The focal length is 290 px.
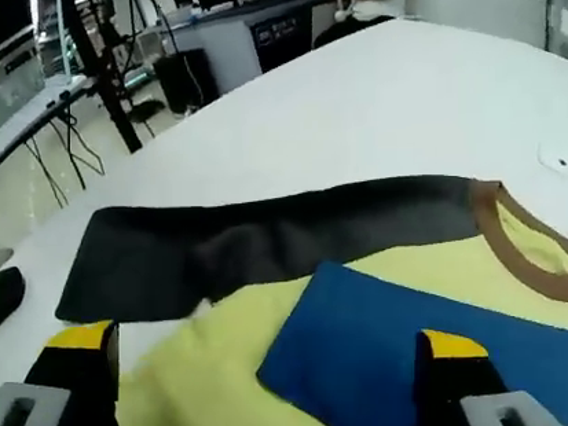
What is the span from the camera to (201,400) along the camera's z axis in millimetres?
136

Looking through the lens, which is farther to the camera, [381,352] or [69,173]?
[69,173]

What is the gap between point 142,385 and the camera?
14.5 cm

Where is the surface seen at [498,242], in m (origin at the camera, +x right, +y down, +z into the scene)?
(0.151, 0.023, 0.163)

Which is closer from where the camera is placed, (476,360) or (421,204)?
(476,360)

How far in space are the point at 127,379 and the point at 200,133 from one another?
12.12 inches

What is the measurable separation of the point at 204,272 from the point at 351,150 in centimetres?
17.7

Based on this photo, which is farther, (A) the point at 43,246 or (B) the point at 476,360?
(A) the point at 43,246

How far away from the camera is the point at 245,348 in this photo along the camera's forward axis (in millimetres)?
154

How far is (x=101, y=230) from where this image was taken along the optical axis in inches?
8.57

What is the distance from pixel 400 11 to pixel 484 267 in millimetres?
1976

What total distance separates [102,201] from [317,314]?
289 mm

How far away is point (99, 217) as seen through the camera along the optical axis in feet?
0.729

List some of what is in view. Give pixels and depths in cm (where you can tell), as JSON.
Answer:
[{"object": "blue panel", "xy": [373, 335], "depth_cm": 14.3}, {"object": "brown collar", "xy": [542, 253]}]

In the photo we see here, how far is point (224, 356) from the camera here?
153mm

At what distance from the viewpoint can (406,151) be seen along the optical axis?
0.838ft

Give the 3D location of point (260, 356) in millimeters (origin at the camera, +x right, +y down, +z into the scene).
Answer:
(-12, 81, 149)

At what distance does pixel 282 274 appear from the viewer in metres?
0.185
